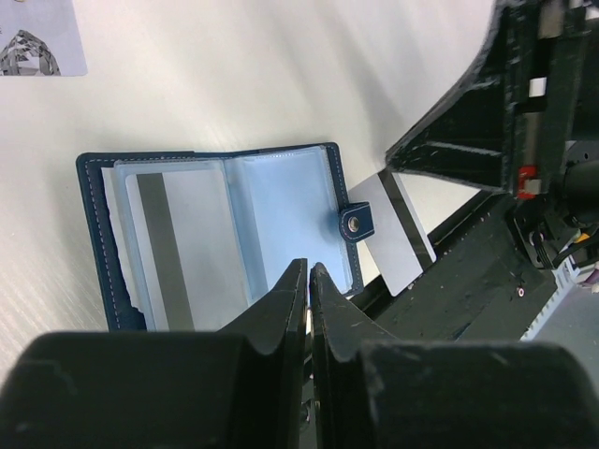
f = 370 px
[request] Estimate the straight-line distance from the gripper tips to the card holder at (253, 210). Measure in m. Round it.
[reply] Around 0.07 m, I'd say.
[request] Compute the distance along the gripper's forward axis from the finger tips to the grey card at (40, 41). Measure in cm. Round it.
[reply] Roughly 10 cm.
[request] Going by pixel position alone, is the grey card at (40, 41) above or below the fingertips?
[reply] The grey card at (40, 41) appears above the fingertips in the camera image.
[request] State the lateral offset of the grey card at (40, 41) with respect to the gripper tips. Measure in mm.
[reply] 130 mm to the left, roughly.
